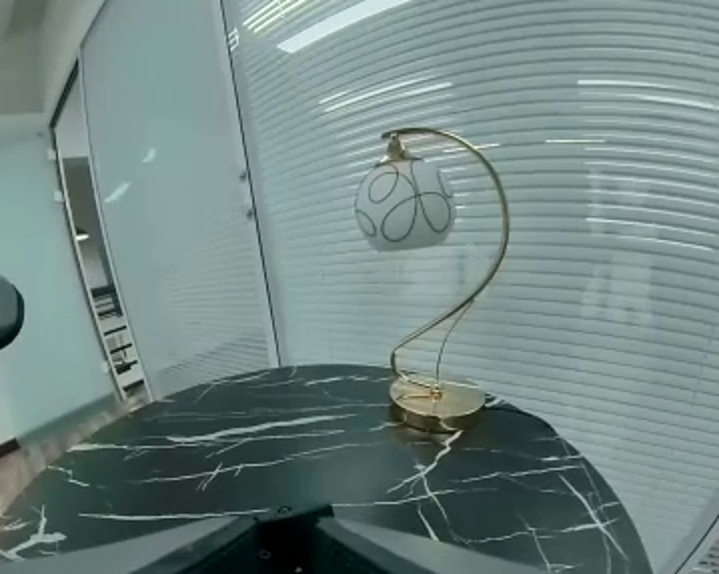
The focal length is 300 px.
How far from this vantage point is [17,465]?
954 millimetres

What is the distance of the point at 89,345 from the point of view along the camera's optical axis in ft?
5.69

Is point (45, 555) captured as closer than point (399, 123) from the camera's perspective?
Yes

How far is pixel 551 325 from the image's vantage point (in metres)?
0.50

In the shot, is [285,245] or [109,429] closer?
[109,429]

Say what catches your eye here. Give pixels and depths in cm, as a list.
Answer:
- lamp (407,203): 37.6 cm

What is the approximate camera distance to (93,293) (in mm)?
1847

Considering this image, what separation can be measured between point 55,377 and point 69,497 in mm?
2264

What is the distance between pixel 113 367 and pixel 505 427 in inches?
104.23

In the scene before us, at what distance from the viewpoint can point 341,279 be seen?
0.68 metres

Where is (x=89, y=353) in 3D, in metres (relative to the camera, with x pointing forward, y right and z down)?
(1.723, -2.086, 0.403)

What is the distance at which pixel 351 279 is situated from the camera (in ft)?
2.20

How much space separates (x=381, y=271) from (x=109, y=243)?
1.45 metres

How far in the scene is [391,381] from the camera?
0.57 meters

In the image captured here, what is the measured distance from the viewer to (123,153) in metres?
1.02

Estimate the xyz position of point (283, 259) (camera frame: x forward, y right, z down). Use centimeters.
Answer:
(74.5, -18.5, -7.4)

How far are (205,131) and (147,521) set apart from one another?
928mm

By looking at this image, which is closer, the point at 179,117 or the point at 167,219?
the point at 179,117
